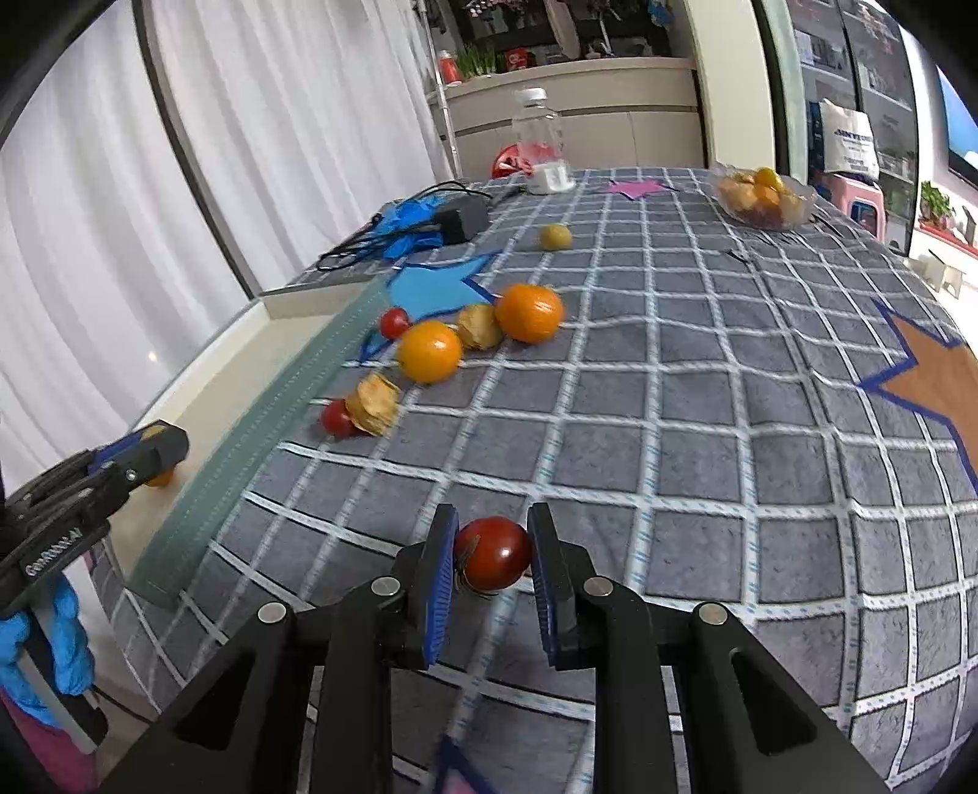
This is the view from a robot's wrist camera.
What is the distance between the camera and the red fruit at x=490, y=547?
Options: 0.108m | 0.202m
0.108m
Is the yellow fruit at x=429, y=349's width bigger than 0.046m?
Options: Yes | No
No
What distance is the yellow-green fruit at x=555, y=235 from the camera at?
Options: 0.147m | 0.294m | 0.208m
0.294m
